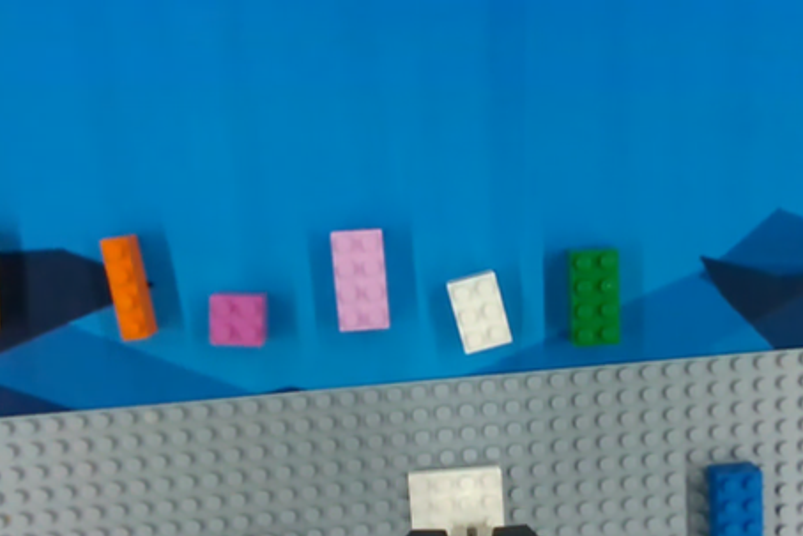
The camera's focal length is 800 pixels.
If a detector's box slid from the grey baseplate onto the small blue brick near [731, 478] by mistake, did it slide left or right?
right

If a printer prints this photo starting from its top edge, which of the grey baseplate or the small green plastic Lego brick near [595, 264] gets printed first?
the small green plastic Lego brick

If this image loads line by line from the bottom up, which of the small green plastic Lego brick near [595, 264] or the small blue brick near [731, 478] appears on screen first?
the small blue brick

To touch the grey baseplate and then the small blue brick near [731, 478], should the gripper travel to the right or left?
right

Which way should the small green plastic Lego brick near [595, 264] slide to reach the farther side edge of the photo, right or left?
left

